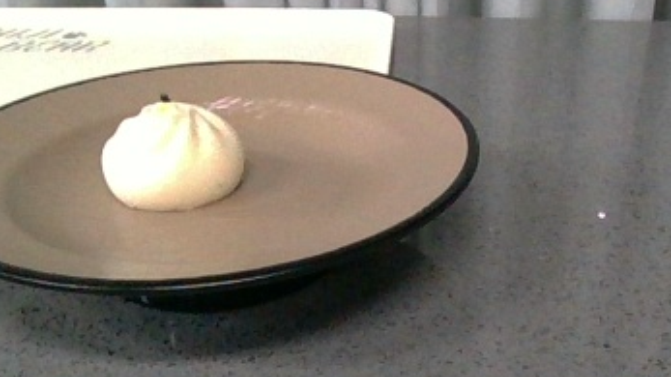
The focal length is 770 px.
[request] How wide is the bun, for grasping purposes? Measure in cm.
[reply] About 5.7cm, judging by the image.
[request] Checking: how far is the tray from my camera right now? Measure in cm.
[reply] 58.6cm.
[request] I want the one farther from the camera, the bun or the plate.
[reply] That would be the plate.
